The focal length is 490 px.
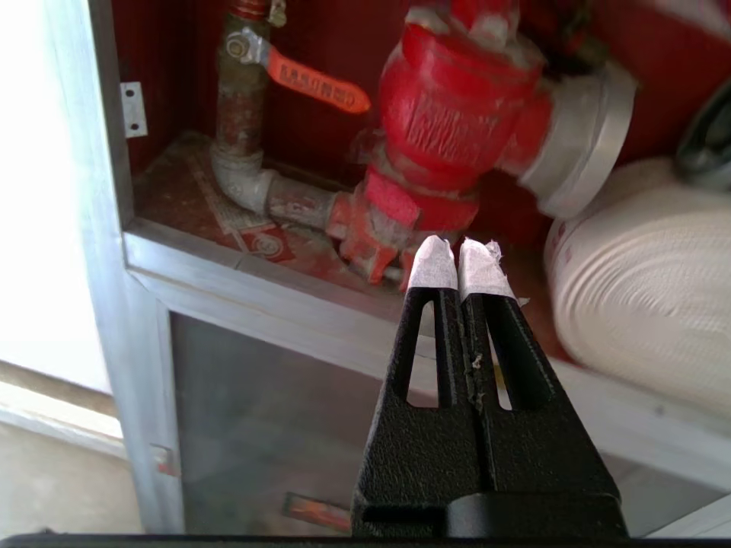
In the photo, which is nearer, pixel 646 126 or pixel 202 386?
pixel 646 126

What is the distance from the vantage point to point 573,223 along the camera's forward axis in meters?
0.394

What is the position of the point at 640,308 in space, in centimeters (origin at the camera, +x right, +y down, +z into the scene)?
(21.6, 2.7, 37.1)

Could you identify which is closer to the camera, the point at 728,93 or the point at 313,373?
the point at 728,93

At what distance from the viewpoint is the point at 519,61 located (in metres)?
0.293

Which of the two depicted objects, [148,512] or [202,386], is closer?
[202,386]

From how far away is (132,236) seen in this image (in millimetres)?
394

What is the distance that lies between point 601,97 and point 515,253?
0.222 metres

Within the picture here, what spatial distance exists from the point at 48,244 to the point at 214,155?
0.514 m

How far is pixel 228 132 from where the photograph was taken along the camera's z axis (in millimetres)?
398

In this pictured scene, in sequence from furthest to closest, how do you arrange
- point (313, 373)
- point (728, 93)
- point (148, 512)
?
point (148, 512) > point (313, 373) > point (728, 93)

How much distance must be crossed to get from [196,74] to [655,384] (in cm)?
48.7

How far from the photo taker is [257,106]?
389 mm

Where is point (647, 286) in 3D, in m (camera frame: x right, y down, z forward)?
(0.213, 0.010, 0.357)

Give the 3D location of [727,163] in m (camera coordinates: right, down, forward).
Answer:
(0.234, -0.072, 0.299)

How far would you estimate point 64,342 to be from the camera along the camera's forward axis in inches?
38.83

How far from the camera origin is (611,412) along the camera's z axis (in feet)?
1.310

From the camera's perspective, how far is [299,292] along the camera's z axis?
0.393 metres

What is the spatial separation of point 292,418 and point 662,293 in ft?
1.229

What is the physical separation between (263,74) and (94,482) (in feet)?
3.709

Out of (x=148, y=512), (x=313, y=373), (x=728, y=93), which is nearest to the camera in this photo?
(x=728, y=93)

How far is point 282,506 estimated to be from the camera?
722mm

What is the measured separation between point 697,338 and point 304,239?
338 millimetres
